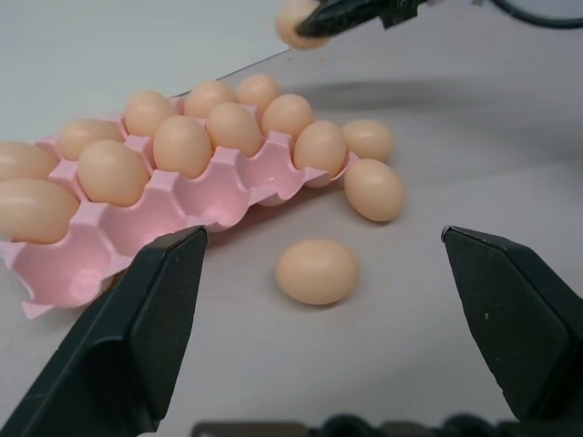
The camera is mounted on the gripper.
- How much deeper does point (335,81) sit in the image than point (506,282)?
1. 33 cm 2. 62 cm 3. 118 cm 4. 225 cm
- 1
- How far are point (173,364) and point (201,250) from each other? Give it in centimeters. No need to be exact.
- 3 cm.
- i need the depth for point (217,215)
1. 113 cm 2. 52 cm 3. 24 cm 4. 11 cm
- 3
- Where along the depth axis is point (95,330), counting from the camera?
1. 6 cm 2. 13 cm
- 1
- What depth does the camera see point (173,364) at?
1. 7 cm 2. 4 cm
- 1
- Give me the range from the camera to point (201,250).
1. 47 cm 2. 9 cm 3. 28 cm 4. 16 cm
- 2
